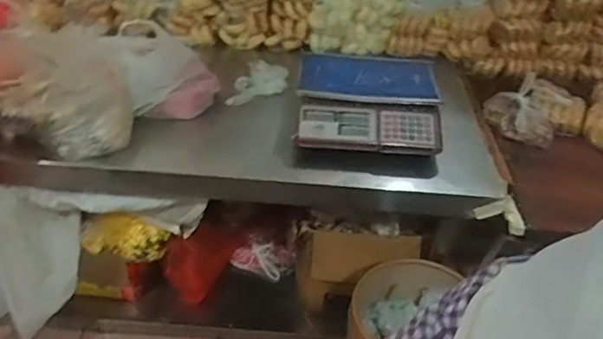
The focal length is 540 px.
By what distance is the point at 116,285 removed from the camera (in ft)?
5.16

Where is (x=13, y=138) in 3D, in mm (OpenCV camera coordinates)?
(-610, -65, 1142)

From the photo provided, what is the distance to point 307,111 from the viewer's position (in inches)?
46.35

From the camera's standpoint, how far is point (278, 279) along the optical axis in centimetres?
169.8

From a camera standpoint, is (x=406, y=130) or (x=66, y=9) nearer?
(x=406, y=130)

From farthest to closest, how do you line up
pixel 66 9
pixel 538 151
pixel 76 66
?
pixel 66 9, pixel 538 151, pixel 76 66

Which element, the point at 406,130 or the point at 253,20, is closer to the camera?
the point at 406,130

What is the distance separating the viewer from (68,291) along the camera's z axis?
56.56 inches

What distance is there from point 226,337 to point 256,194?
23.62 inches

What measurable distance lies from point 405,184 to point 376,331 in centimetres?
40.8

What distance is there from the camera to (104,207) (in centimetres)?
125.0

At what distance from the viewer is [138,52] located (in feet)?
4.14

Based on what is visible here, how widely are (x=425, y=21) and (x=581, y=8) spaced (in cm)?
39.3

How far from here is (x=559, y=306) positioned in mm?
228

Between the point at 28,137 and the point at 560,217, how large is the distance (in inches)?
44.33

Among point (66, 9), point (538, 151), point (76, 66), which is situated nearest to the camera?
point (76, 66)

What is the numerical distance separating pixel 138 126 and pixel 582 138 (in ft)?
3.47

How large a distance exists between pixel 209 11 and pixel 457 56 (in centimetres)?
70.6

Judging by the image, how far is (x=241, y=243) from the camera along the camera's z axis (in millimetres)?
1880

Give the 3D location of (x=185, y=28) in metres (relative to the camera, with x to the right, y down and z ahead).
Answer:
(-0.332, -0.405, 1.552)

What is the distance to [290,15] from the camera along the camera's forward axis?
4.908ft

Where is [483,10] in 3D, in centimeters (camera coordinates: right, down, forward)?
(49.7, -43.6, 147.9)
